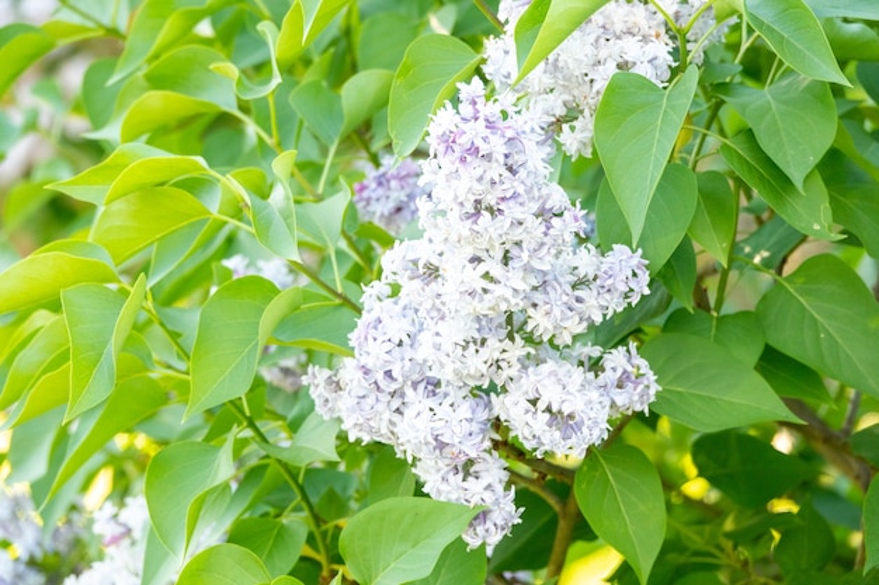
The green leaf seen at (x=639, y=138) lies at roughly 30.3 inches from the camera.
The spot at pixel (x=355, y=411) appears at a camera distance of 32.0 inches.
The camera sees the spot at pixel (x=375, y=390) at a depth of 31.8 inches.
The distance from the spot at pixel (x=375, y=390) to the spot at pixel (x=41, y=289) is 7.0 inches.
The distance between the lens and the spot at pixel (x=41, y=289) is 34.3 inches.
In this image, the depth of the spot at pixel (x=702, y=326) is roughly 34.9 inches.
